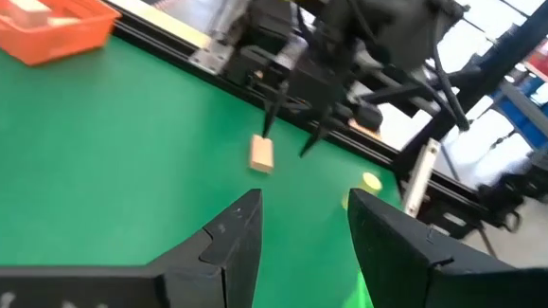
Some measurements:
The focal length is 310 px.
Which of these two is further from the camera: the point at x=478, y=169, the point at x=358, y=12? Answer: The point at x=478, y=169
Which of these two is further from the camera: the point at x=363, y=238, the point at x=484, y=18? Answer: The point at x=484, y=18
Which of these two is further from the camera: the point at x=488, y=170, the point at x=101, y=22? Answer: The point at x=488, y=170
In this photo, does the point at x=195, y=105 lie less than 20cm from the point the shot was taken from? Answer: No
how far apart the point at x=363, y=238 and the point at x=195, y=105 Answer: About 42.5cm
